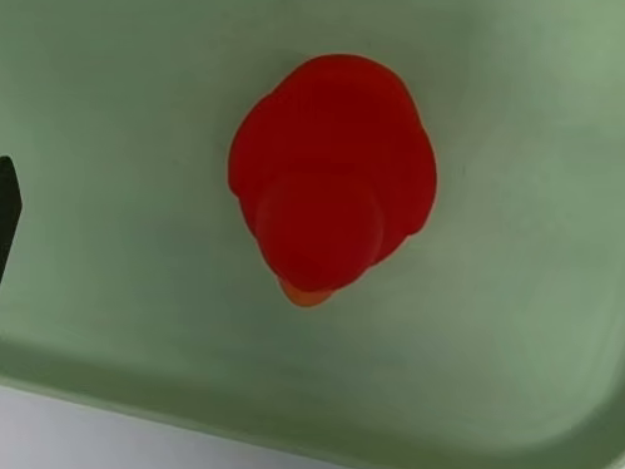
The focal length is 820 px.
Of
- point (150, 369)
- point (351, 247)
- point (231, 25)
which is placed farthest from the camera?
point (150, 369)

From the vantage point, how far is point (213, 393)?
21.8cm

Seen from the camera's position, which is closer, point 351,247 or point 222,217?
point 351,247

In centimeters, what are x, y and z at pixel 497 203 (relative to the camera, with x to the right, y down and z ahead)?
(4.4, -0.8, 20.1)

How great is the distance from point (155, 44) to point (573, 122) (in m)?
0.101

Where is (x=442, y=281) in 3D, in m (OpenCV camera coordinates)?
(0.032, 0.012, 0.206)

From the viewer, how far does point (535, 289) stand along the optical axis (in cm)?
20.5

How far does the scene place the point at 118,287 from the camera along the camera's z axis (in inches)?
8.36

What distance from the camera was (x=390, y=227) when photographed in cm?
18.0

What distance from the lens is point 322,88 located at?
6.84 inches

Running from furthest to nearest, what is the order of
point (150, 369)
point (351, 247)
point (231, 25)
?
point (150, 369) → point (231, 25) → point (351, 247)

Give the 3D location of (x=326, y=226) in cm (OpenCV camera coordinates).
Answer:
(0.2, -0.2, 16.5)

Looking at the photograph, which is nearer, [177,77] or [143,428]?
[177,77]

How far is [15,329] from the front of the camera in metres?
0.217

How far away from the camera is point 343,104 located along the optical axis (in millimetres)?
173

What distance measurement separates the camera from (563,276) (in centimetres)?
20.4

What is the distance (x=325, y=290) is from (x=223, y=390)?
2.47 inches

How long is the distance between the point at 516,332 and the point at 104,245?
0.353ft

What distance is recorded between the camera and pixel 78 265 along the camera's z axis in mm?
212

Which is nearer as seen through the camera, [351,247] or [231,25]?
[351,247]

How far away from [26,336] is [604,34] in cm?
16.5

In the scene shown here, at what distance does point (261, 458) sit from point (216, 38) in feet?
0.369

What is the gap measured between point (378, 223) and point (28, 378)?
0.109m
